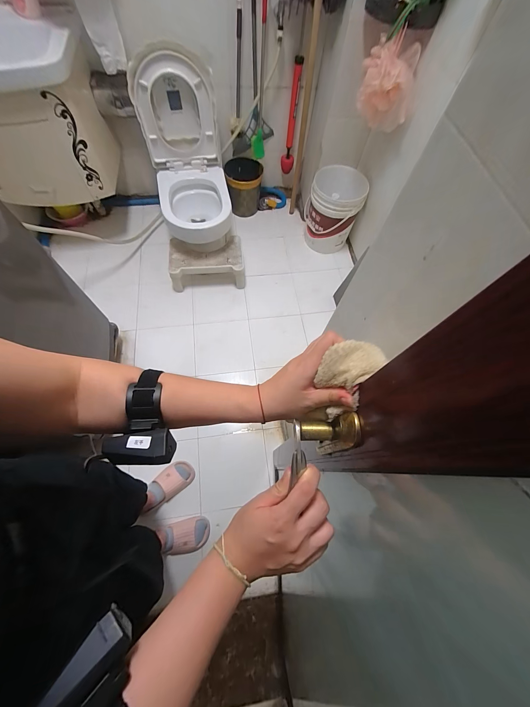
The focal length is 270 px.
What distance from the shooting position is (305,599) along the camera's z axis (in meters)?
1.026

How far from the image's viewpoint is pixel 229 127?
63.23 inches

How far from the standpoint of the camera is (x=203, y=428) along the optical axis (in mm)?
1271

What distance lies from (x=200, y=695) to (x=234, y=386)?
4.369 ft

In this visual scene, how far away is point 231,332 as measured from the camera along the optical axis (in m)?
1.554

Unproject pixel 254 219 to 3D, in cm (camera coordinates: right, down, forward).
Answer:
(-7.0, -93.9, 187.2)

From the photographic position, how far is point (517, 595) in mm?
901

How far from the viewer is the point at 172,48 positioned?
1021mm

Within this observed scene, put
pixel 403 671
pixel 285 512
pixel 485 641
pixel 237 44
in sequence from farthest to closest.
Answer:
1. pixel 237 44
2. pixel 403 671
3. pixel 485 641
4. pixel 285 512

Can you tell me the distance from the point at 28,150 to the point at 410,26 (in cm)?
163.7

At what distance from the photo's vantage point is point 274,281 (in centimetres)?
164.6

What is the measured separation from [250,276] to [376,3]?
4.066 feet

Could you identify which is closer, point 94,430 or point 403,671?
point 94,430

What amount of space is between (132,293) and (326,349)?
162.5 cm

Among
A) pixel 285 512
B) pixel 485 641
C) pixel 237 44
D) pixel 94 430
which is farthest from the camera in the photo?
pixel 237 44

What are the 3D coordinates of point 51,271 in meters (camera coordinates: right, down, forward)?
(-0.808, -0.313, 1.010)

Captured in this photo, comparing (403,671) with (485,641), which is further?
(403,671)

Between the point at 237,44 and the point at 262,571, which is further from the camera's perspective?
the point at 237,44

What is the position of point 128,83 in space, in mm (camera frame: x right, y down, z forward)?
(-554, -1101, 1087)

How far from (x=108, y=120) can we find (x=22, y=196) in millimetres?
602

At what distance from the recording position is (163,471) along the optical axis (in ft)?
3.806

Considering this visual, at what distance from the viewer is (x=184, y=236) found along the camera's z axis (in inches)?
52.06

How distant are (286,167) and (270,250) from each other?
596mm
